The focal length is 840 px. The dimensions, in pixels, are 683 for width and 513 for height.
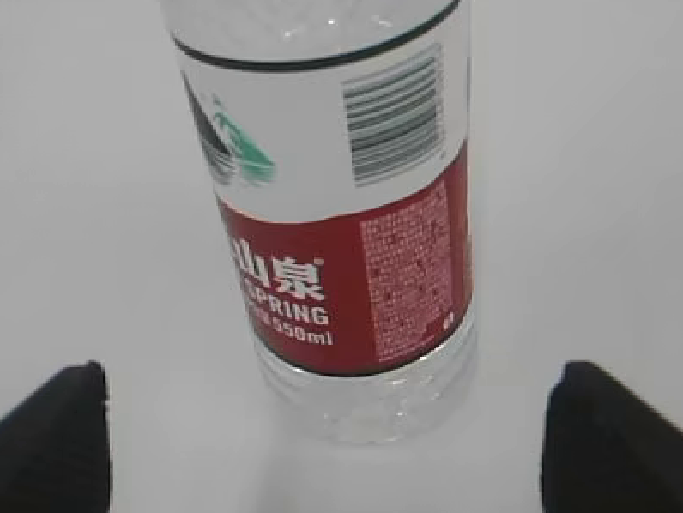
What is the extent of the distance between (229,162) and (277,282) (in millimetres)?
34

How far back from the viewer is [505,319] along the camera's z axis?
10.29 inches

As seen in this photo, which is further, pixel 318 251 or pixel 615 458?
pixel 318 251

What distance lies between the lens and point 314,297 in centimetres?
19.0

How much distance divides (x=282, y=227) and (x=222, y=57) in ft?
0.133

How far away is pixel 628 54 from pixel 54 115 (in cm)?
25.0

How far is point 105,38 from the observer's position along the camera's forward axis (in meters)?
0.413

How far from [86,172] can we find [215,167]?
0.178m

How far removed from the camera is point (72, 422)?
103 millimetres

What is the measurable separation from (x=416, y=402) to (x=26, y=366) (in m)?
0.127

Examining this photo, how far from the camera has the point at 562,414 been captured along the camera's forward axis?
0.110 meters

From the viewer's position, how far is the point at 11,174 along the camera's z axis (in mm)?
342

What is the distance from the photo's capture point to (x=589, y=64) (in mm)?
353

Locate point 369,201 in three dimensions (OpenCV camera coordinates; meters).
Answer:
(0.006, -0.011, 0.171)

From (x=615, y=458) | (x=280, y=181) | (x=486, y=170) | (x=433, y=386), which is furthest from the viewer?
(x=486, y=170)

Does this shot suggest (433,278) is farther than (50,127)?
No

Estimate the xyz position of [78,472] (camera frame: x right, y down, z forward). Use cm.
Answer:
(-3.2, 2.6, 10.3)

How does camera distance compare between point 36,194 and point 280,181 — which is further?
point 36,194

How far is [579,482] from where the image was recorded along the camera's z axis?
105 mm

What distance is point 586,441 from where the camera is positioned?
103 millimetres

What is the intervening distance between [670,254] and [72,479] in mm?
221

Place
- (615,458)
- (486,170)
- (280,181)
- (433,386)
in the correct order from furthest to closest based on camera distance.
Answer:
(486,170), (433,386), (280,181), (615,458)

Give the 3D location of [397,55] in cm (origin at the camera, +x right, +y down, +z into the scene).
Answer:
(1.0, -3.6, 15.1)
